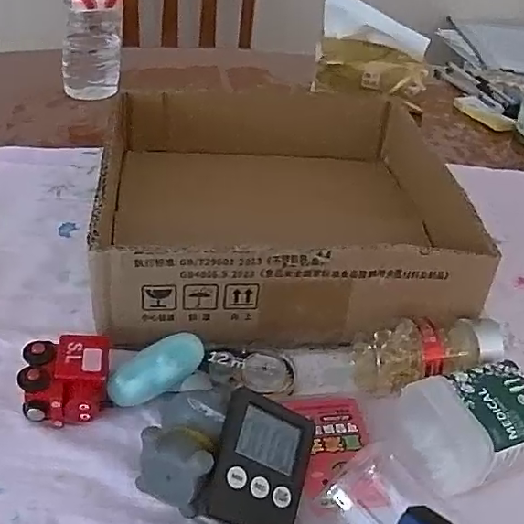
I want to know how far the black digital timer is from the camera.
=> Around 33.1 cm.
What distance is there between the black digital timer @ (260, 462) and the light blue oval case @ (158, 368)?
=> Around 7.5 cm.
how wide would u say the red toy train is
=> Around 4.9 cm.
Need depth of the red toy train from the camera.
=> Around 37.0 cm.
